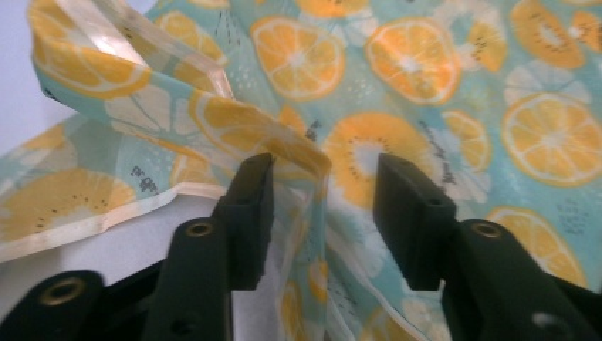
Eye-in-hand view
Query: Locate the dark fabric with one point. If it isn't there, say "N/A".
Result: N/A
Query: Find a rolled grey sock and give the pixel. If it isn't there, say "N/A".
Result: N/A
